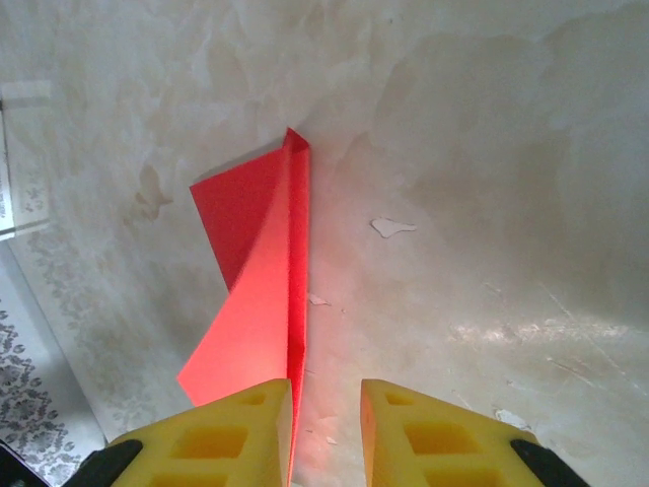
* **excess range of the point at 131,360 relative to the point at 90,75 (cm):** 15.2
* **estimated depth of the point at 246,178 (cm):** 16.8
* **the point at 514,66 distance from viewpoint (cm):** 9.1
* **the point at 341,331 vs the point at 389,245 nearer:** point at 389,245
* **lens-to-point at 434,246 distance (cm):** 12.2
